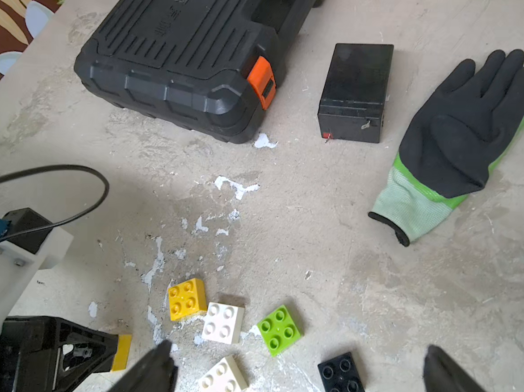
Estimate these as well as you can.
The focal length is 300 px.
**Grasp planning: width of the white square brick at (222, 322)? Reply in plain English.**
Maybe 3.5 cm.

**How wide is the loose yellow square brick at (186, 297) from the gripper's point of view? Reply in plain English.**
It's about 3.8 cm across.

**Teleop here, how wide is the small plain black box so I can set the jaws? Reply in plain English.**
Maybe 6.8 cm.

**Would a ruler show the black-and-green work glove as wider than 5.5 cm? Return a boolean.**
true

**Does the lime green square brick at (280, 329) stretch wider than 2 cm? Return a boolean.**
true

